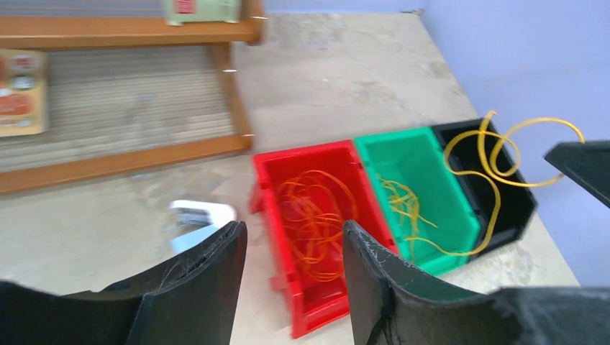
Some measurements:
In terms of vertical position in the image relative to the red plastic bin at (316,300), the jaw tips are further up.
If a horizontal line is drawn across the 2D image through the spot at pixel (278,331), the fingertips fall above it.
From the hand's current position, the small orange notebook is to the left.
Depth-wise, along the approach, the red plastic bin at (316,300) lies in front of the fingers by 2 in.
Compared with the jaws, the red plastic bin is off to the right.
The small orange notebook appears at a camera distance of 12 in.
